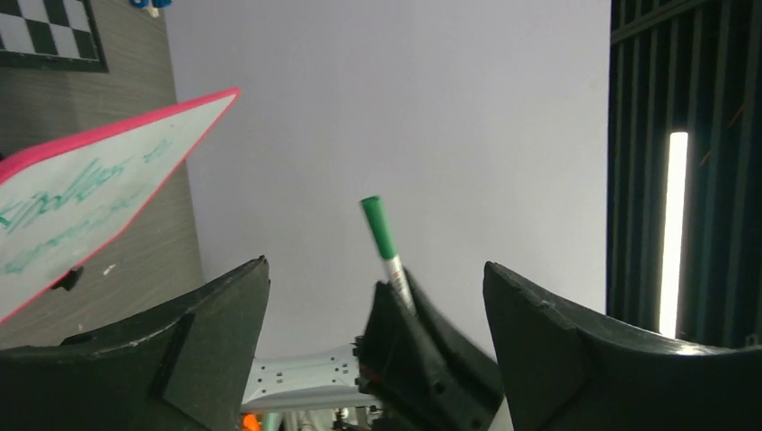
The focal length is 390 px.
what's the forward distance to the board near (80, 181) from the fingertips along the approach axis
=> 9.5 cm
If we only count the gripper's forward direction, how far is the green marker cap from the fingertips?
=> 5.3 cm
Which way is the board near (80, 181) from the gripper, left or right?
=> left
